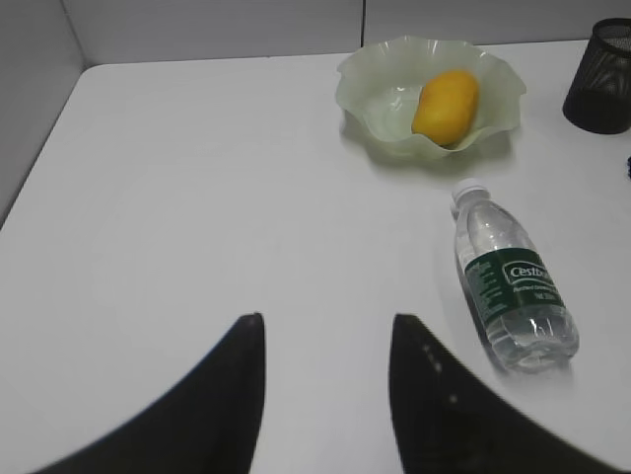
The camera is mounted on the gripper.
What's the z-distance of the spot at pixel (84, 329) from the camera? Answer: About 39.7 centimeters from the camera.
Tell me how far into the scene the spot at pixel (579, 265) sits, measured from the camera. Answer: 42.9 centimeters.
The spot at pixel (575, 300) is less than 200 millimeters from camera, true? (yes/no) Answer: no
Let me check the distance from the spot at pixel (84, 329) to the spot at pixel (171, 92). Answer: Just about 35.0 centimeters.
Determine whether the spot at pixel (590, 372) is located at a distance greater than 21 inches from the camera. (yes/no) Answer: no
